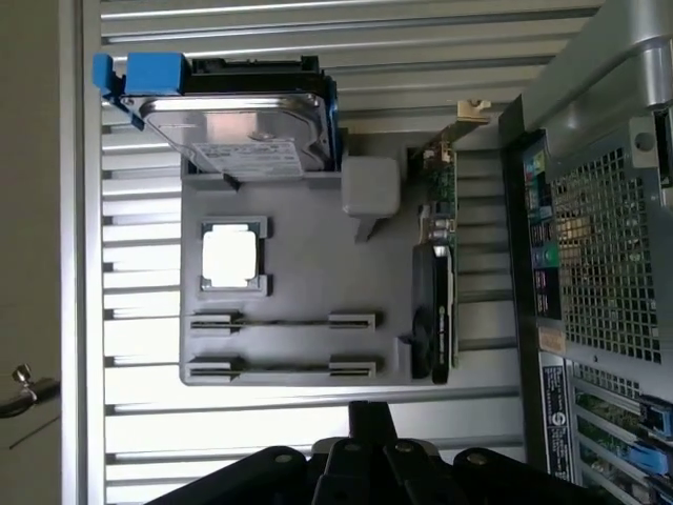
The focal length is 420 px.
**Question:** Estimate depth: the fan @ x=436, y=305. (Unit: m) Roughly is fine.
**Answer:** 0.26 metres.

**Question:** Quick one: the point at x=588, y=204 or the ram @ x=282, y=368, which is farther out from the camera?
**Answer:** The ram @ x=282, y=368.

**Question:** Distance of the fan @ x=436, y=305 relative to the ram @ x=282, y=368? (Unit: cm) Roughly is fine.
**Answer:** 14 centimetres.

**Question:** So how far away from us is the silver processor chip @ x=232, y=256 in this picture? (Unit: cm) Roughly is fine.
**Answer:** 33 centimetres.

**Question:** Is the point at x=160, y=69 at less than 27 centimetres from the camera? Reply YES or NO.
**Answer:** YES.

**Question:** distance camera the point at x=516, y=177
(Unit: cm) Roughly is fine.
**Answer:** 33 centimetres.

